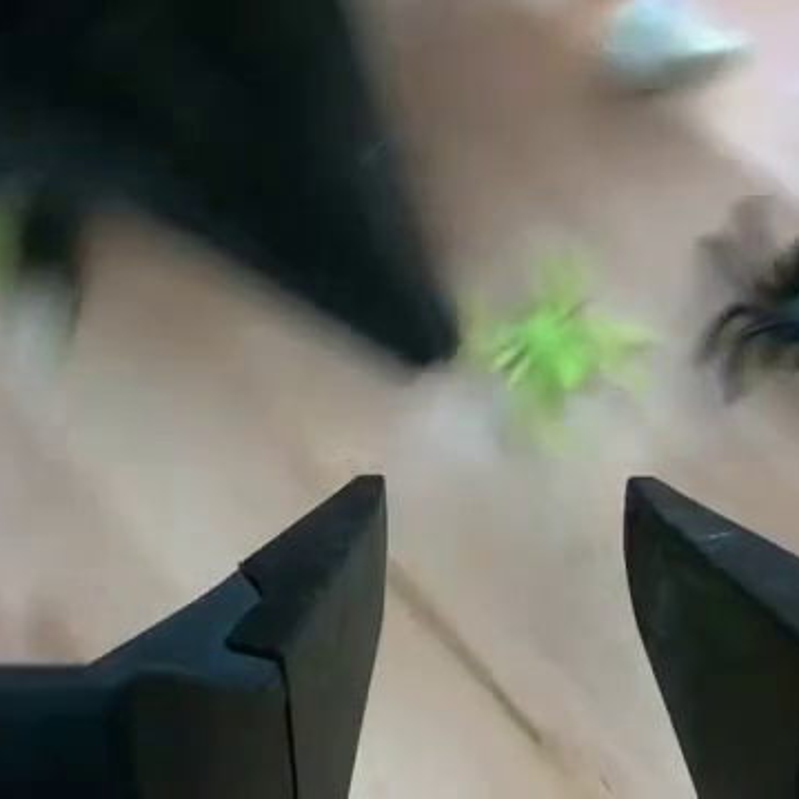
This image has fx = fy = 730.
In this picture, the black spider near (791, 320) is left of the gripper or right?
Right.
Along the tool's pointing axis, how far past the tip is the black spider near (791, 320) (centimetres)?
1 cm.
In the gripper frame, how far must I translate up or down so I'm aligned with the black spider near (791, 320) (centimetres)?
Up: 3 cm.
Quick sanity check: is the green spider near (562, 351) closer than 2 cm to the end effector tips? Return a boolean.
False
